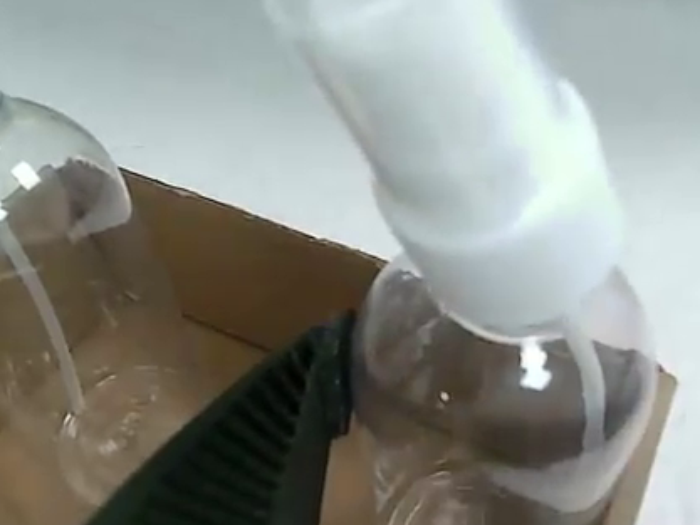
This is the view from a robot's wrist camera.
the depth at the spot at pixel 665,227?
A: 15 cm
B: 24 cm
B: 24 cm
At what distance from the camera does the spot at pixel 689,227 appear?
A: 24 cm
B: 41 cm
A: 24 cm
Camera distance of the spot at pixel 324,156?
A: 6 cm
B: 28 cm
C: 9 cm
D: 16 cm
B: 28 cm
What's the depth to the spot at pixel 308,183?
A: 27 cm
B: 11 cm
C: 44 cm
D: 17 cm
A: 27 cm
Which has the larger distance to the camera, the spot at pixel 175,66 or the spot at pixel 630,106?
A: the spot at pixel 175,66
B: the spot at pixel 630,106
A: the spot at pixel 175,66
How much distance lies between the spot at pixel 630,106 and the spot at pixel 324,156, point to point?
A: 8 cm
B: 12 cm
B: 12 cm
